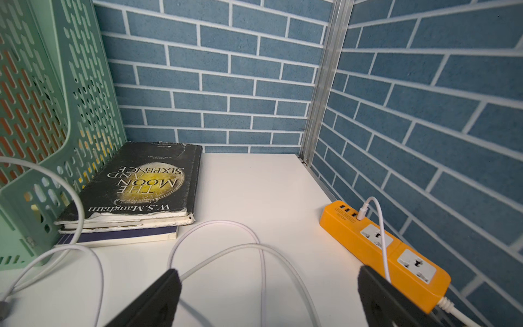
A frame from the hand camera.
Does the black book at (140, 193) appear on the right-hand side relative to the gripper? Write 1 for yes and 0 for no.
0
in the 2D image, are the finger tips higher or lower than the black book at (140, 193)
lower
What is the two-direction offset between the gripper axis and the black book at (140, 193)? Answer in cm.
left by 18.6, then down by 6.4
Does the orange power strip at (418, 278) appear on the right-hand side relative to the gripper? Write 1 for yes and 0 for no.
1
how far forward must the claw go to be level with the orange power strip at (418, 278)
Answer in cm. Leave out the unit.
7.6
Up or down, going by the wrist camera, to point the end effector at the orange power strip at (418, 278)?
down
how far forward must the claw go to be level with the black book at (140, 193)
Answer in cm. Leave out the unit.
16.5
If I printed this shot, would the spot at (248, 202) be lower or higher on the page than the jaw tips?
higher
